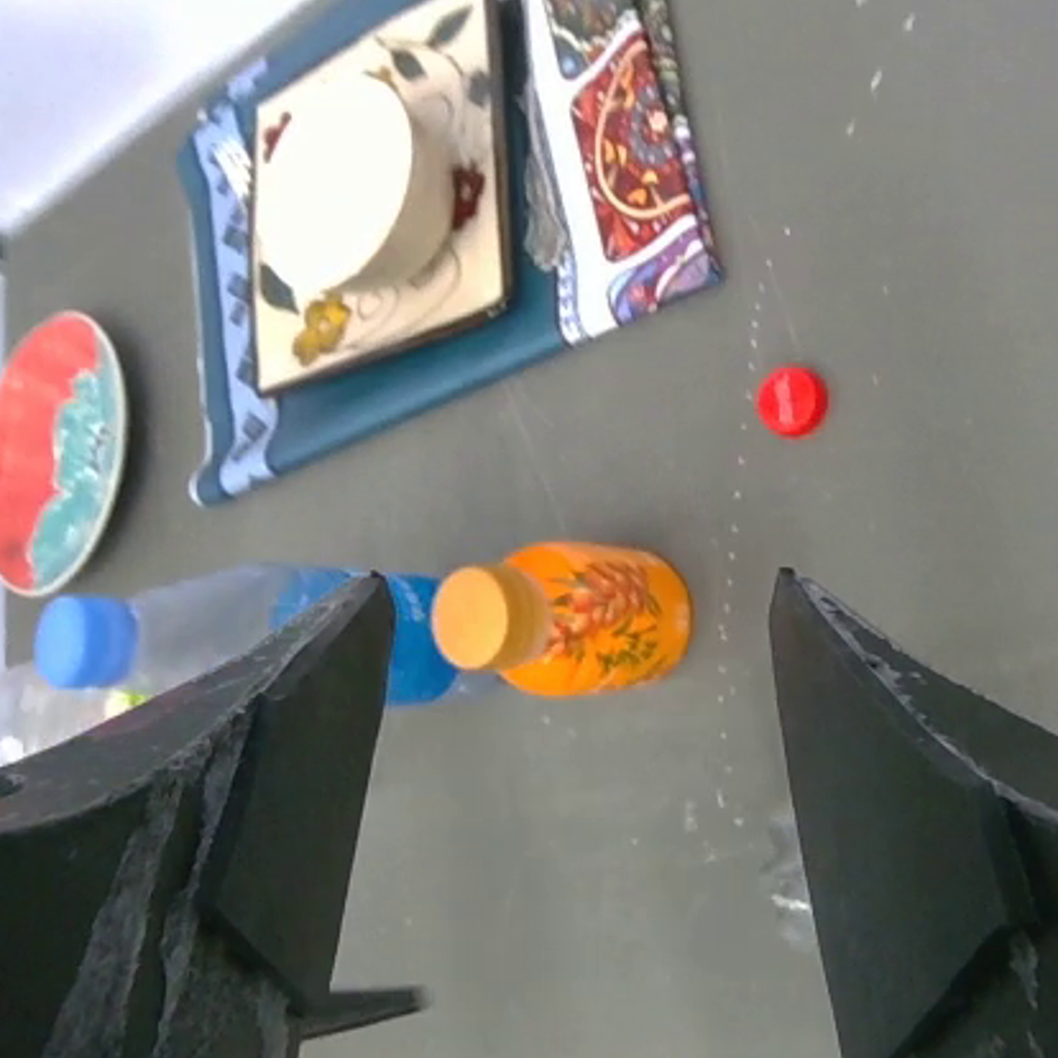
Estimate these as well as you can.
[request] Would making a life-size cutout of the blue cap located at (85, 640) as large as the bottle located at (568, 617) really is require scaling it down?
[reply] no
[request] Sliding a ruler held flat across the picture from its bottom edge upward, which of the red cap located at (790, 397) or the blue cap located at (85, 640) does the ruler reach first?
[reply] the blue cap
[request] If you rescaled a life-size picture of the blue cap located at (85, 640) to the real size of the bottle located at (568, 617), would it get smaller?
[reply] no
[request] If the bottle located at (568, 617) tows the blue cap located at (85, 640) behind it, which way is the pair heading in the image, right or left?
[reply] right
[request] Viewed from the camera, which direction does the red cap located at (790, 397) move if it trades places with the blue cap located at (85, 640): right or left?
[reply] left
